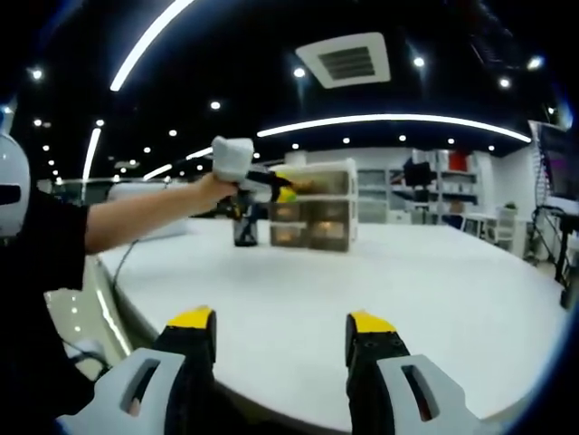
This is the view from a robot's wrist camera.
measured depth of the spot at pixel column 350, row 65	152.5 cm.
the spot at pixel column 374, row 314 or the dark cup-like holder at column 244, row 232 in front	The spot at pixel column 374, row 314.
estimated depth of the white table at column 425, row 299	19.8 cm.
